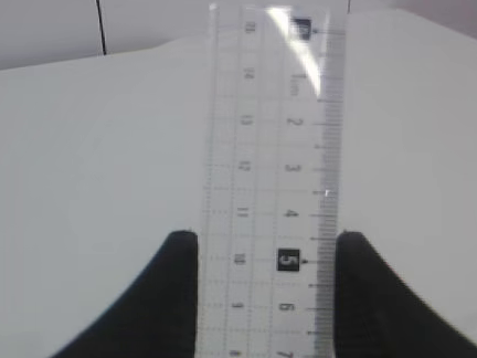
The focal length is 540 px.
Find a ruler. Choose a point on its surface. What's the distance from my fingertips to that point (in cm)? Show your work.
Where the fingertips would meet: at (266, 271), depth ≈ 12.0 cm
Ruler: at (275, 118), depth ≈ 11.6 cm
Ahead = object depth - fingertip depth = 11.6 - 12.0 = -0.4 cm
Right of the fingertips ≈ 0.2 cm
Down from the fingertips ≈ -3.4 cm
Distance = √(ahead² + right² + down²) = √((-0.4)² + 0.2² + (-3.4)²) = 3.4 cm
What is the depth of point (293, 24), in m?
0.115
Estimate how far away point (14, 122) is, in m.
0.554
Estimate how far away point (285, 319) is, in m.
0.116
